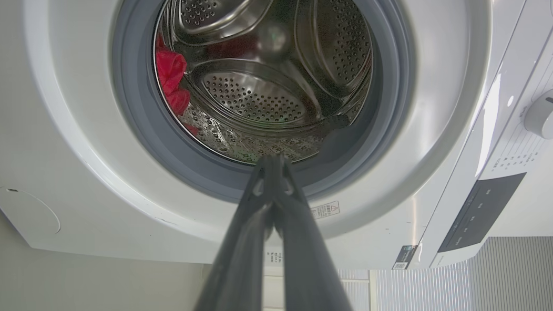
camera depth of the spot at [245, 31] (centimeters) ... 62.2
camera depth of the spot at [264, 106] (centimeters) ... 73.7
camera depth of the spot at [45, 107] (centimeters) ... 30.7
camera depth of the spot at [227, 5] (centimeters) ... 59.8
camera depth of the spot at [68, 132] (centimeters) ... 33.1
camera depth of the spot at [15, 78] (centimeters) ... 28.9
